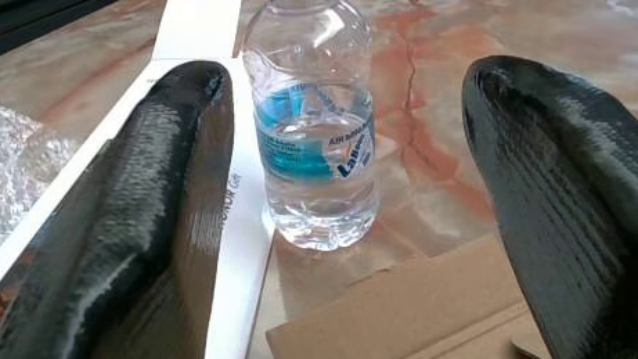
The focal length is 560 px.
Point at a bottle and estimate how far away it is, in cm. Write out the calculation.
Location: (313, 135)
Opposite edges: (252, 95), (370, 90)
Span in the image = √((370 - 252)² + (95 - 90)²) = 118 px
Actual span ≈ 4.9 cm
Depth = focal length × actual span / span in the image = 560 × 4.9 / 118 = 23.3 cm
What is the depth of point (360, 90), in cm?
23.4
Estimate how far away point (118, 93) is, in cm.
45.2
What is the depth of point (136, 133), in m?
0.066
